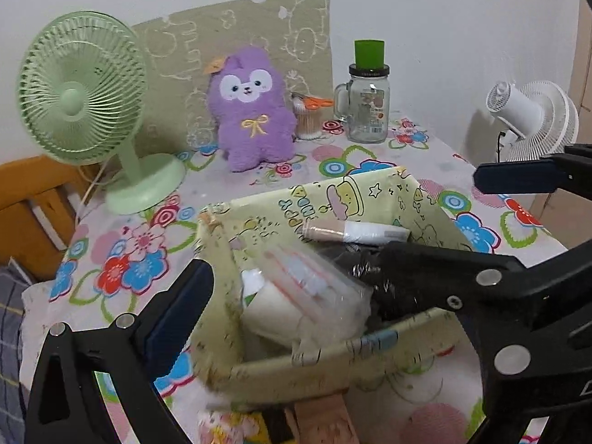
depth reading for the green lid at x=369, y=54 = 435 mm
depth reading for the white fan at x=530, y=118 = 584 mm
depth reading for the purple plush toy at x=250, y=109 = 435 mm
depth reading for the pale yellow fabric basket at x=275, y=209 = 246 mm
depth reading for the pink-and-white roll at x=352, y=230 = 245 mm
